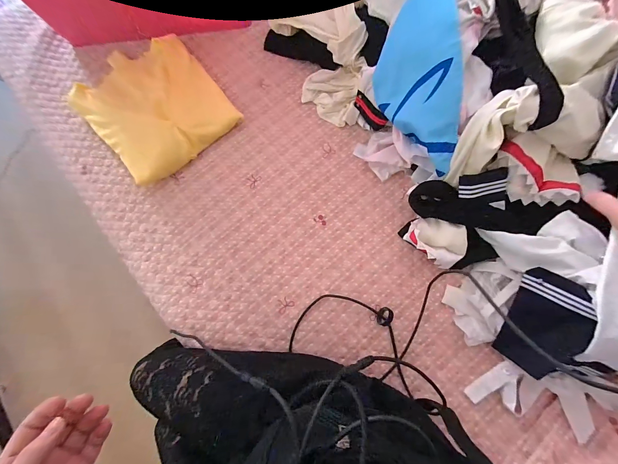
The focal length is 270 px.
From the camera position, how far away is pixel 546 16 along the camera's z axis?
453 mm

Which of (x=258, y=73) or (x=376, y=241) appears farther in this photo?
(x=258, y=73)

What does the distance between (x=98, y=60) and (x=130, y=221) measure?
18.11 inches

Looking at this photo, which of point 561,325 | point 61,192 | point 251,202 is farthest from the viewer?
point 61,192

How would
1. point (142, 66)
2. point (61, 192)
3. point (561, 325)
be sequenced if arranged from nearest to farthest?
point (561, 325) < point (142, 66) < point (61, 192)

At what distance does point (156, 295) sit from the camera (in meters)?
0.526

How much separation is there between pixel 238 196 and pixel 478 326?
52.6 centimetres

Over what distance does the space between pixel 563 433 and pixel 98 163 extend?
3.395ft

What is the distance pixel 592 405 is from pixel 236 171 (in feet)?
2.544

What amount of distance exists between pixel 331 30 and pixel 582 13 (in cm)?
41.9

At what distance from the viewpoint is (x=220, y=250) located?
21.47 inches

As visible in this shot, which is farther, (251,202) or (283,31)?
(283,31)

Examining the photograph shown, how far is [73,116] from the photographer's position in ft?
2.099

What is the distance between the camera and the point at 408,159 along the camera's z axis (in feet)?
1.763

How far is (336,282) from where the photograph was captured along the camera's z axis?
527mm

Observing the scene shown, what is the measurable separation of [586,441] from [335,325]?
43.3cm

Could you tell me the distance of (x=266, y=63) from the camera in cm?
66.2

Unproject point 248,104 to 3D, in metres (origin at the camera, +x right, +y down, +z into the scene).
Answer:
(-0.142, -0.297, 0.631)

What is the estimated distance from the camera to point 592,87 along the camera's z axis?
450 millimetres

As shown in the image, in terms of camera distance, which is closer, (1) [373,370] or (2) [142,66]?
(1) [373,370]

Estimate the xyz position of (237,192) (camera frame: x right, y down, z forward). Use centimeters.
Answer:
(-15.4, -8.4, 57.8)

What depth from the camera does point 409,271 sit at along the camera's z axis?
527 millimetres

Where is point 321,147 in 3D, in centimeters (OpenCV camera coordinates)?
(2.8, -18.7, 60.0)
